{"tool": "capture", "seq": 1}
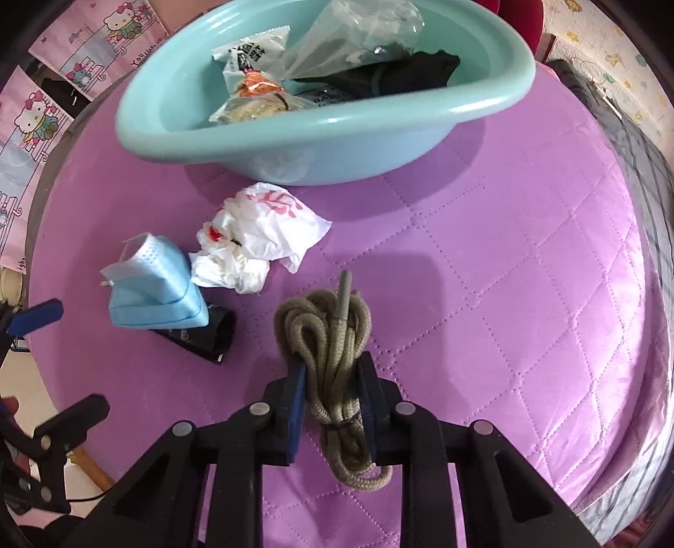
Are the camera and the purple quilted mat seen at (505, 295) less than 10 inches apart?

Yep.

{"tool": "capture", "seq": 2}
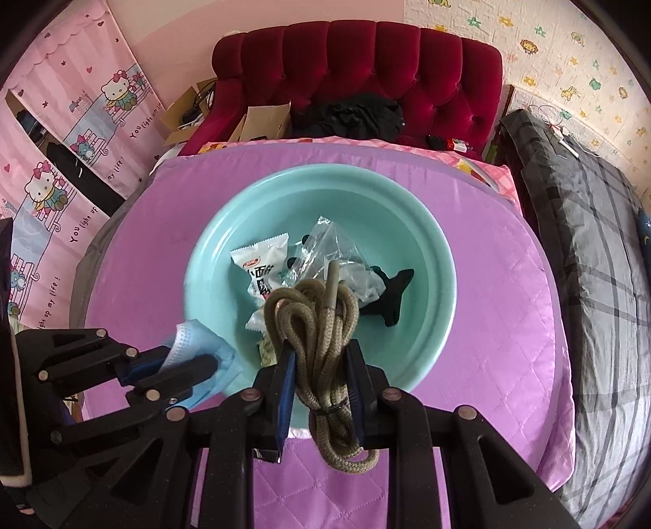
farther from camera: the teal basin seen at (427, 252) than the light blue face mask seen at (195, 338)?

Yep.

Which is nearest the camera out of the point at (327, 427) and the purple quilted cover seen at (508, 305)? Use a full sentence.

In the comparison between the point at (327, 427) and the purple quilted cover seen at (508, 305), the closer to the camera is the point at (327, 427).

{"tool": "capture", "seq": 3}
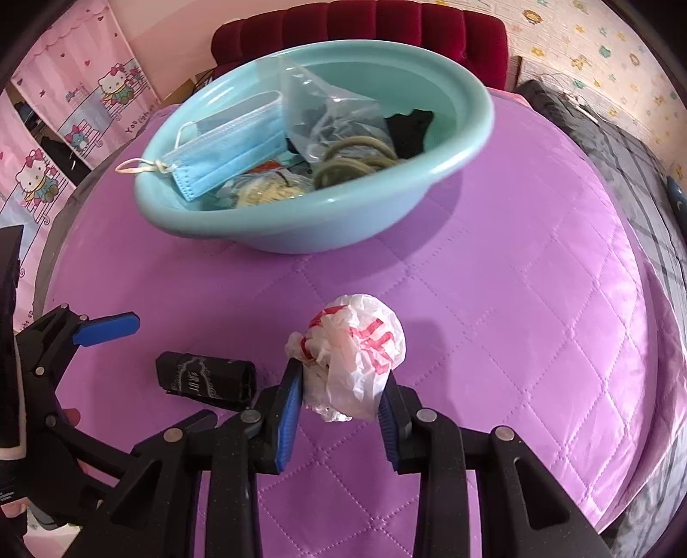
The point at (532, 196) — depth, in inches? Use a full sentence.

The distance between the lens and the point at (532, 196) is 7.2 inches.

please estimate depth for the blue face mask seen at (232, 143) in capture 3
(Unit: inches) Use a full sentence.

The blue face mask seen at (232, 143) in capture 3 sits 5.9 inches from the camera.

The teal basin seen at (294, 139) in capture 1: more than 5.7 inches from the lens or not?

Nope.

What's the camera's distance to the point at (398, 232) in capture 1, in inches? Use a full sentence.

The point at (398, 232) in capture 1 sits 5.9 inches from the camera.

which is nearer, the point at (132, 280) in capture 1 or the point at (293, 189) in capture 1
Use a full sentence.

When the point at (132, 280) in capture 1 and the point at (293, 189) in capture 1 are compared by distance to the camera, the closer is the point at (132, 280) in capture 1.

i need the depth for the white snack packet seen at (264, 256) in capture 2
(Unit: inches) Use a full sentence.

The camera is separated from the white snack packet seen at (264, 256) in capture 2 by 10.8 inches.

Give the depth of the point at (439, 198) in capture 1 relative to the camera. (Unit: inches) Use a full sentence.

The distance from the camera to the point at (439, 198) in capture 1 is 5.8 inches.

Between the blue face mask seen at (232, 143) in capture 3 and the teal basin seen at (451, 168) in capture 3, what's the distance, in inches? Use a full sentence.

The direct distance between the blue face mask seen at (232, 143) in capture 3 and the teal basin seen at (451, 168) in capture 3 works out to 5.6 inches.

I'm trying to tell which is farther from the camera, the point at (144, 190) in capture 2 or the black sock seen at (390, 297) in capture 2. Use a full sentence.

Checking the point at (144, 190) in capture 2 against the black sock seen at (390, 297) in capture 2, the farther from the camera turns out to be the point at (144, 190) in capture 2.

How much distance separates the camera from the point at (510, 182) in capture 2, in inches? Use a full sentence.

The distance between the lens and the point at (510, 182) in capture 2 is 14.2 inches.

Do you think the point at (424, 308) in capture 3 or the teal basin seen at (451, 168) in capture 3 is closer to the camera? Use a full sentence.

Measured from the camera, the closer of the point at (424, 308) in capture 3 and the teal basin seen at (451, 168) in capture 3 is the teal basin seen at (451, 168) in capture 3.

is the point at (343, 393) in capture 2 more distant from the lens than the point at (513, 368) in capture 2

Nope.

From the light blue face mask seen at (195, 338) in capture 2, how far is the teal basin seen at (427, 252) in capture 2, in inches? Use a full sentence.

Taking depth into account, the light blue face mask seen at (195, 338) in capture 2 and the teal basin seen at (427, 252) in capture 2 are 8.4 inches apart.

